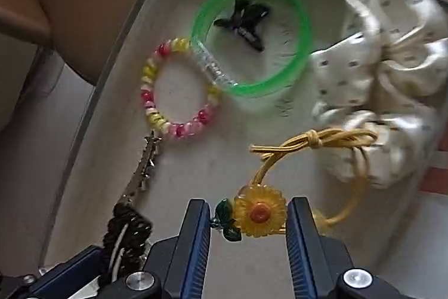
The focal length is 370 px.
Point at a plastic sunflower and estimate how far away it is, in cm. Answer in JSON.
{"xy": [260, 206], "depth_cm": 12.5}
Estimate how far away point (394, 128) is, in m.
0.161
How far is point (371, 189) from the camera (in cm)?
18.9
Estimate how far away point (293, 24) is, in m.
0.221
